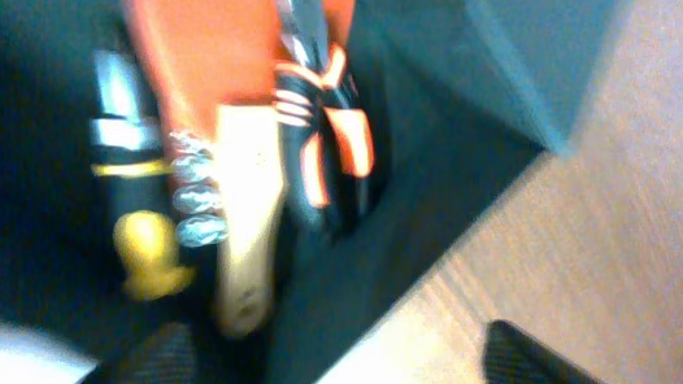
- The spot at pixel <174, 291> is how far from the camera? Use a full sentence.
- Measured from the camera, the spot at pixel <174, 291> is 8.2 inches away.
- Measure the straight-line distance from the spot at pixel <571, 356> to the spot at pixel <323, 219>. Use a full sentence.
- The spot at pixel <323, 219> lies at a distance from the spot at pixel <571, 356> of about 12.7 inches.
- Give me the range from the camera to the spot at pixel <37, 108>. Use a full sentence.
- Judging by eye, the spot at pixel <37, 108> is 7.3 inches from the camera.
- Not the pixel distance, the real one: how far is the spot at pixel <37, 108> from the spot at pixel <5, 81>? Use a full sentence.
- The direct distance between the spot at pixel <37, 108> and the spot at pixel <5, 81> works out to 0.6 inches.
- Camera distance of the spot at pixel <5, 81>? Use a full sentence.
- The spot at pixel <5, 81> sits 7.0 inches from the camera.
- Is the spot at pixel <571, 356> more distant from the camera than 8 inches?
- Yep
- More than 2 inches between the camera and the spot at pixel <162, 365>?
- Yep
- From the camera, how far is the spot at pixel <323, 219>? Use a full sentence.
- Relative to the camera, the spot at pixel <323, 219> sits at a depth of 8.6 inches.
